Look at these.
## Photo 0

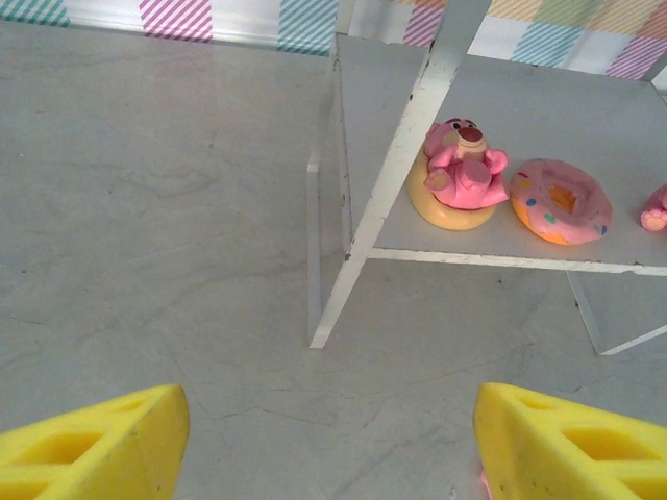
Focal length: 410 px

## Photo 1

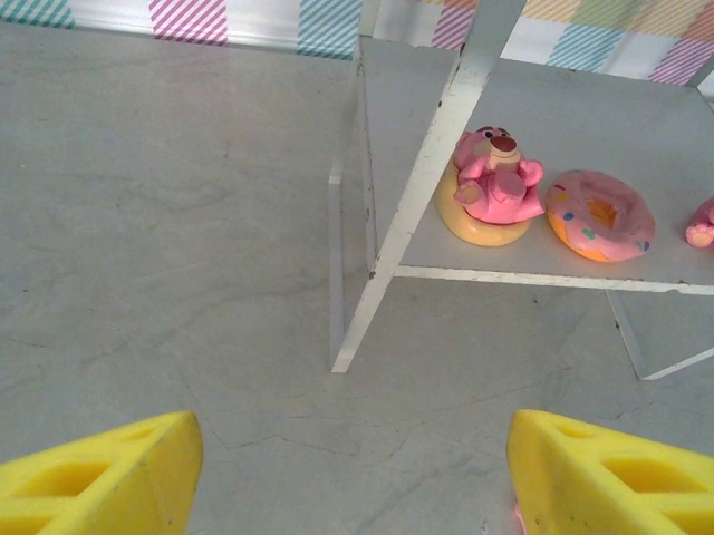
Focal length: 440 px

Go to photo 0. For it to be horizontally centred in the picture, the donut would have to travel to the left.
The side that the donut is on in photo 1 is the right.
